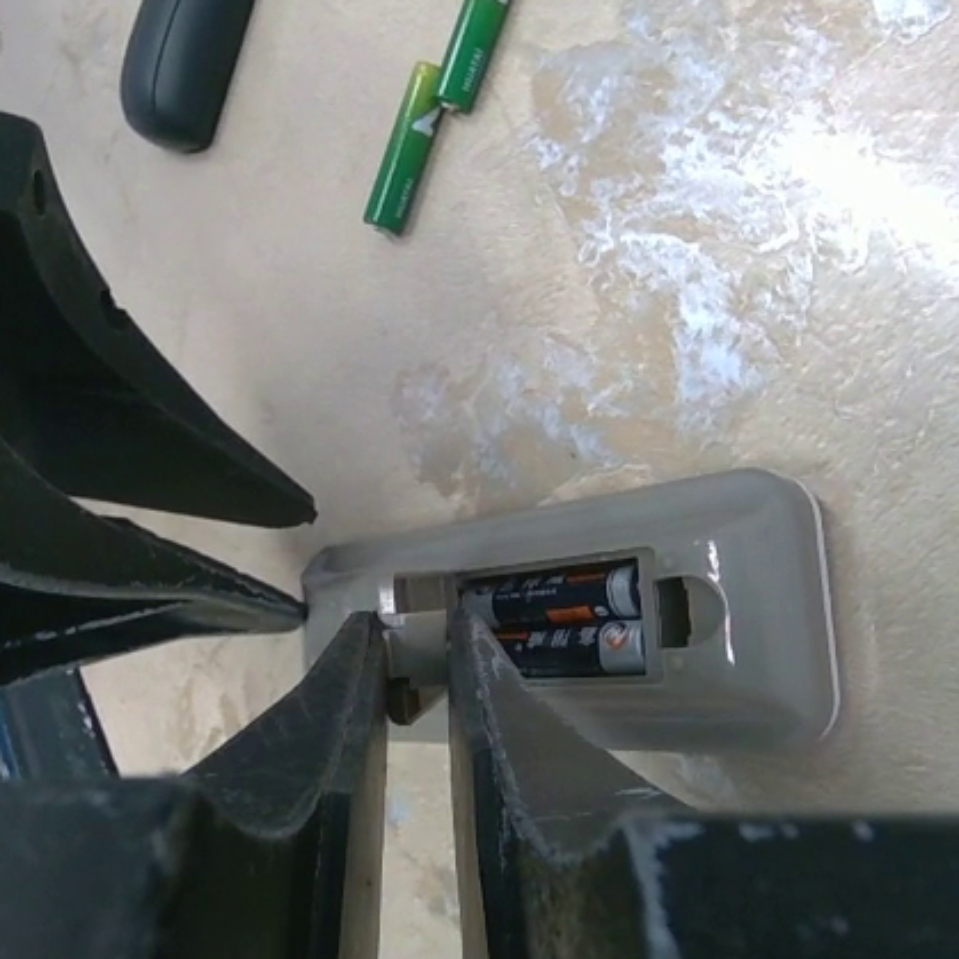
The separation between the fingertips and the battery at [406, 154] measures 14.4 centimetres.
